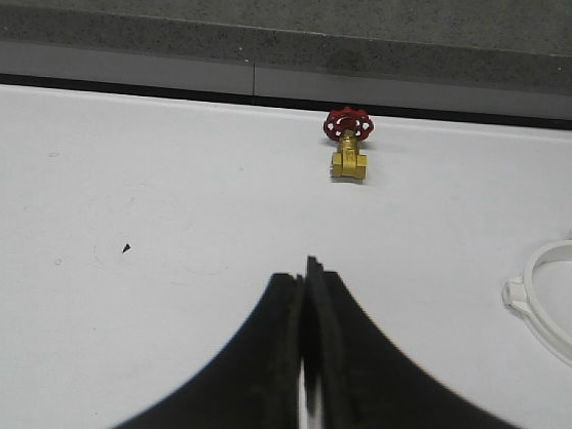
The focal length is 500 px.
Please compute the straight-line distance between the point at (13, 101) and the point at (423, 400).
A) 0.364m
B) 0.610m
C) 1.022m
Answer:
B) 0.610m
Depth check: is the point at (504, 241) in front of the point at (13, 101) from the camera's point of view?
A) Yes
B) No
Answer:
A) Yes
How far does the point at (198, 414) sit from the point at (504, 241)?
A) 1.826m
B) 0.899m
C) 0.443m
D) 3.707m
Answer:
C) 0.443m
